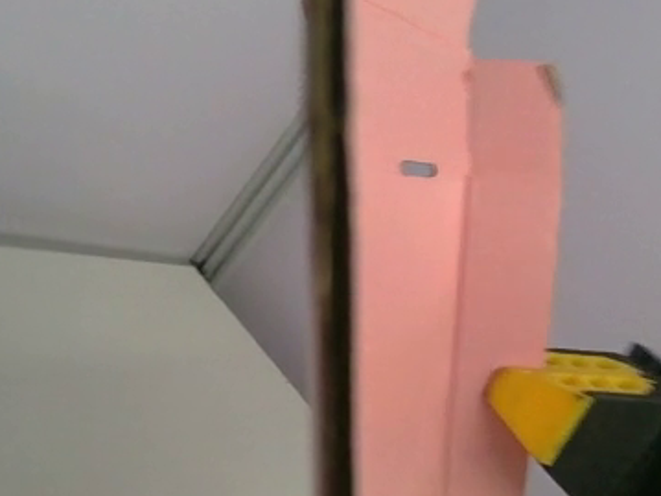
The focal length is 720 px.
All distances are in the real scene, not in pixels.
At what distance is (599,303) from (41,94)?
561 mm

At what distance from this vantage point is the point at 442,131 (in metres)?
0.26

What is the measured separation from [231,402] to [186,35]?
1.164 ft

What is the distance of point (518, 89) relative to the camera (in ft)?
0.90

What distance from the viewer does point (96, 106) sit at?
2.276ft

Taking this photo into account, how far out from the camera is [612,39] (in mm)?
734

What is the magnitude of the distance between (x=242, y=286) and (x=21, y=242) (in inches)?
11.57

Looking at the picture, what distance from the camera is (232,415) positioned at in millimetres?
695

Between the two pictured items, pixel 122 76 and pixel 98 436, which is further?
pixel 122 76

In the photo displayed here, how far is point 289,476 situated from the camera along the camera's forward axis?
0.67 meters

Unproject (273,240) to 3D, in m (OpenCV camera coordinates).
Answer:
(-0.072, -0.008, 0.929)

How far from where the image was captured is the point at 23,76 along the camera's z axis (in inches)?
24.40

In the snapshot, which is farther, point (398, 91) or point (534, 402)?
point (534, 402)

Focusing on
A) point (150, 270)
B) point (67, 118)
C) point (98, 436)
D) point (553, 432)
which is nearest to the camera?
point (553, 432)

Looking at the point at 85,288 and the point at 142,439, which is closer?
the point at 142,439

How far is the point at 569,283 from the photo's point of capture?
2.424ft

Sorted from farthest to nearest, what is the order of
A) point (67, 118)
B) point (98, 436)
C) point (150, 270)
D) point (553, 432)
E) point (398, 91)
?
1. point (150, 270)
2. point (67, 118)
3. point (98, 436)
4. point (553, 432)
5. point (398, 91)

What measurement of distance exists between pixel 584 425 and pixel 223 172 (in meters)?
0.69

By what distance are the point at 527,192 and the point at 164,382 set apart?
478mm

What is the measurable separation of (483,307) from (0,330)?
17.66 inches

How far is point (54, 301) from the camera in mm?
662

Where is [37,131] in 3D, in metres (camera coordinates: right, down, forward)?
(-0.265, -0.104, 0.669)

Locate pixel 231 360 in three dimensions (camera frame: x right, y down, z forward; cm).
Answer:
(-10.8, 12.3, 78.3)
